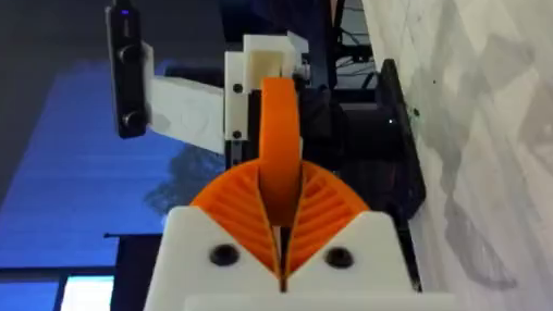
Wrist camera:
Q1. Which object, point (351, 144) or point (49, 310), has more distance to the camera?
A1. point (49, 310)

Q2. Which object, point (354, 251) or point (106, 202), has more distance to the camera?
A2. point (106, 202)

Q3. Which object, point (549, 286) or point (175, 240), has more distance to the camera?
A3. point (549, 286)

